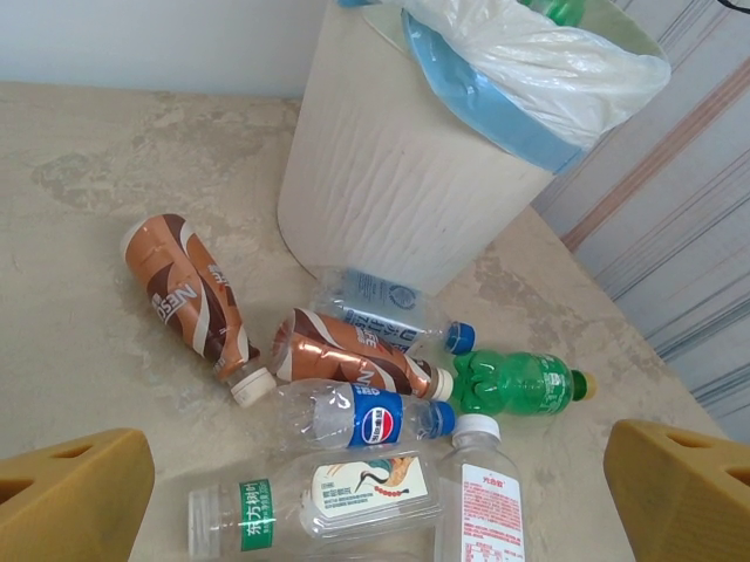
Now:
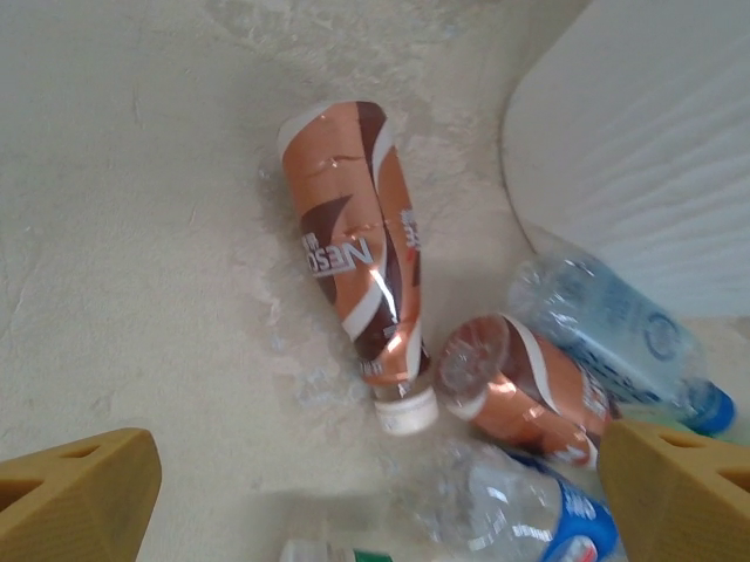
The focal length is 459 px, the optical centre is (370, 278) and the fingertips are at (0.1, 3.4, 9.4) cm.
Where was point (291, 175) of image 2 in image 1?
[133, 266]
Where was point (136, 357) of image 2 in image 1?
[47, 411]
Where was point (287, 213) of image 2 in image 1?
[140, 299]
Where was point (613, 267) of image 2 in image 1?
[359, 268]
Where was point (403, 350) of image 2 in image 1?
[235, 344]
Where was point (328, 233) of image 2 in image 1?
[165, 288]
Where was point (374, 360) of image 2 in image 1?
[219, 358]
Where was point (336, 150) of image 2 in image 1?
[156, 241]
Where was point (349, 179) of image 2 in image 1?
[168, 254]
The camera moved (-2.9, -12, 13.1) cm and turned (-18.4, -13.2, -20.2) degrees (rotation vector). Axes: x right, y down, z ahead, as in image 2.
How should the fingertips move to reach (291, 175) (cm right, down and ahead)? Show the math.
In image 1: (133, 266)
Lens distortion: small
Corrected for the turn = (133, 266) rotated by (18.4, 13.2, 20.2) degrees = (283, 57)
Parallax in y = 57 - 175 = -118 px
Pixels from centre = 57 - 278 = -221 px
Depth = (focal length * move down - pixels from centre * move ahead) / parallax = (459 * (-12) - (-221) * 13.1) / (-118) = (-5508 - (-2895.1)) / (-118) = -2612.9 / (-118) = 22.1 cm
Right of the camera = (x - centre x) * depth / focal length = (291 - 370) * 22.1 / 459 = -3.8 cm
Down from the camera = (y - centre y) * depth / focal length = (175 - 278) * 22.1 / 459 = -5.0 cm
From the fingertips = (right, down, depth) - fingertips = (-3.8, -5.0, 22.1) - (0.1, 3.4, 9.4) = (-3.9, -8.4, 12.7) cm
Between the fingers? no
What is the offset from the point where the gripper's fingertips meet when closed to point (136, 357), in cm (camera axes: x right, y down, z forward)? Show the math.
In image 1: (47, 411)
Lens distortion: small
Corrected for the turn = (47, 411) rotated by (18.4, 13.2, 20.2) degrees = (187, 169)
Parallax in y = 169 - 357 = -188 px
Pixels from centre = 169 - 278 = -109 px
Depth = (focal length * move down - pixels from centre * move ahead) / parallax = (459 * (-12) - (-109) * 13.1) / (-188) = (-5508 - (-1427.9)) / (-188) = -4080.1 / (-188) = 21.7 cm
Right of the camera ~ -11.2 cm
Down from the camera ~ 3.8 cm
From the fingertips = (right, down, depth) - fingertips = (-11.2, 3.8, 21.7) - (0.1, 3.4, 9.4) = (-11.3, 0.4, 12.3) cm
Between the fingers? no
